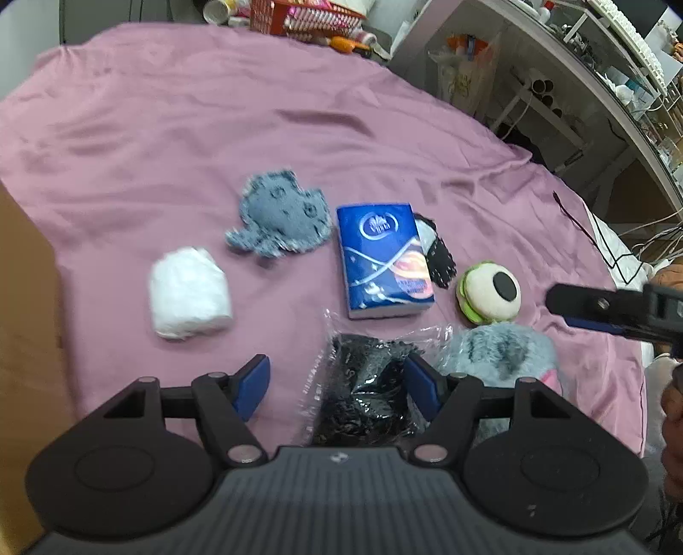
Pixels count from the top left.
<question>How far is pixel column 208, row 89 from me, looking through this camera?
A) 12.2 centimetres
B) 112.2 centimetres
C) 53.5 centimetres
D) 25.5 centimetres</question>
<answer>D) 25.5 centimetres</answer>
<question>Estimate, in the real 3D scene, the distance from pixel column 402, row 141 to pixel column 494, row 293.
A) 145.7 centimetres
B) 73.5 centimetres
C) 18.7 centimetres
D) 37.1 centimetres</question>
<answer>C) 18.7 centimetres</answer>
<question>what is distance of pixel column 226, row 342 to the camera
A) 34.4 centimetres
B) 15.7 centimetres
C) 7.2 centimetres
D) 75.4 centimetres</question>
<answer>B) 15.7 centimetres</answer>
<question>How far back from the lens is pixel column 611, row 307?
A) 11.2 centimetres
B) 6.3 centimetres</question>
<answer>A) 11.2 centimetres</answer>
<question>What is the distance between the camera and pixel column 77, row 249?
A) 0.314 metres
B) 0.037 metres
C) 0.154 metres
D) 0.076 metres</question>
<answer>C) 0.154 metres</answer>
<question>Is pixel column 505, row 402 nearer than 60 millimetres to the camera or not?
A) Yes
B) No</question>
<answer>B) No</answer>
